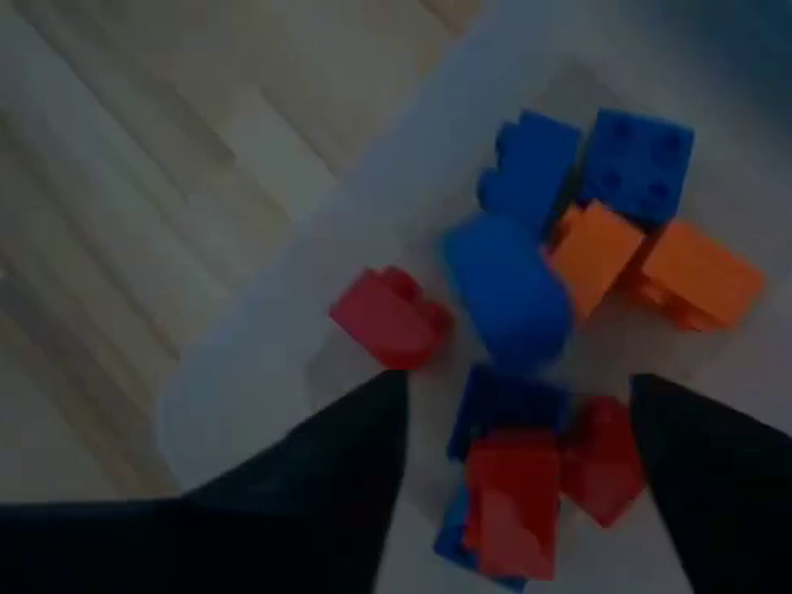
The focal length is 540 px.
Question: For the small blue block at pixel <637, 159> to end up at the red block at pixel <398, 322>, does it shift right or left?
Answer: Left.

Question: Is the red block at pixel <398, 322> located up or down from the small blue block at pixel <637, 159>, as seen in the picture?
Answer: Down.

